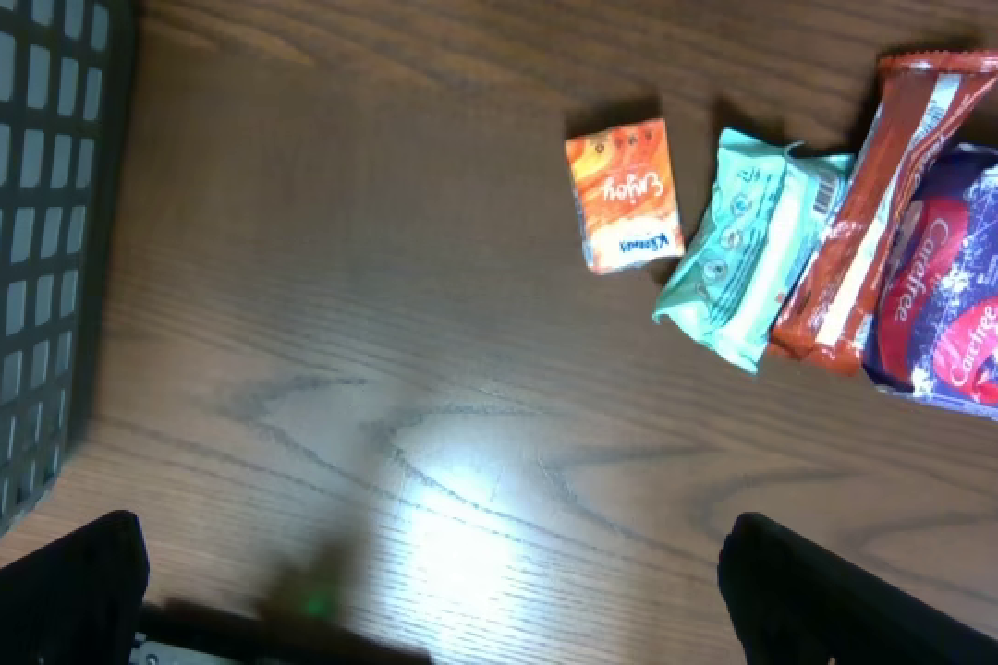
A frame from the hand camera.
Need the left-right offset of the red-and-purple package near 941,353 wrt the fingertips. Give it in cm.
25.6 cm right

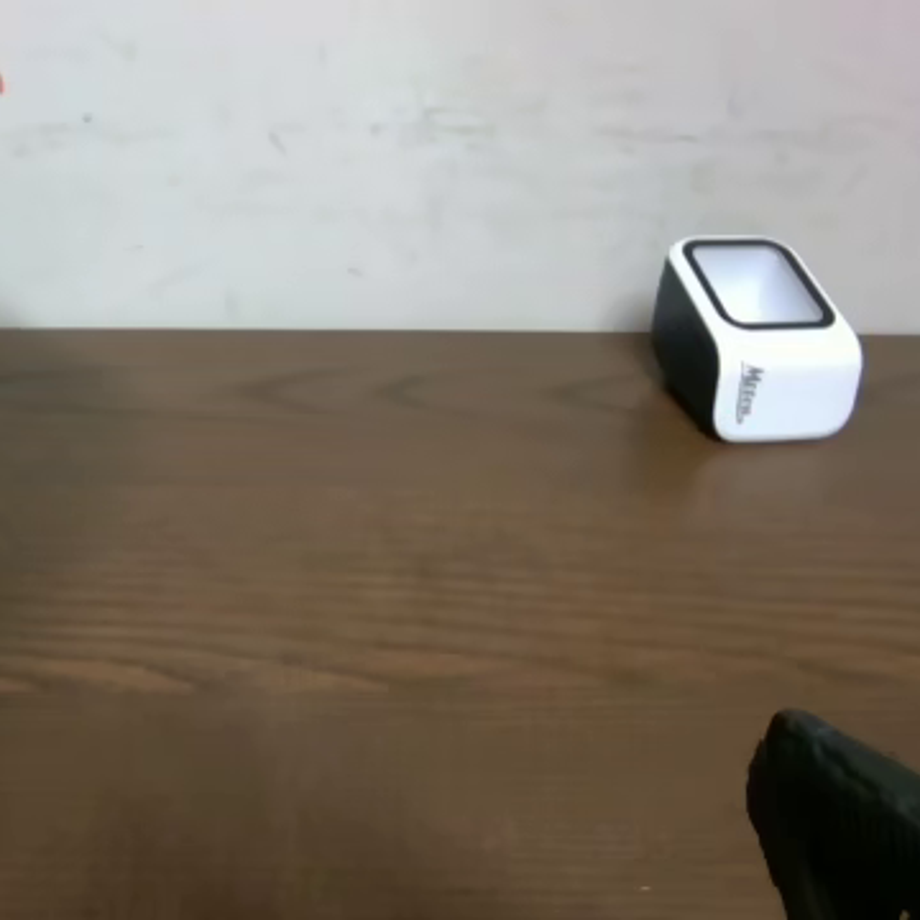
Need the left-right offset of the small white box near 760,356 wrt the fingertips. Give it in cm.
22.4 cm right

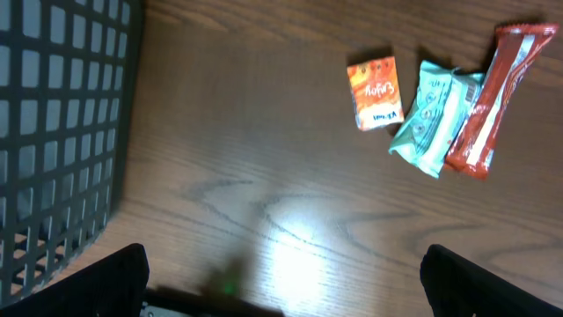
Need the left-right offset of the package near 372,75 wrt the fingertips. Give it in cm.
9.8 cm right

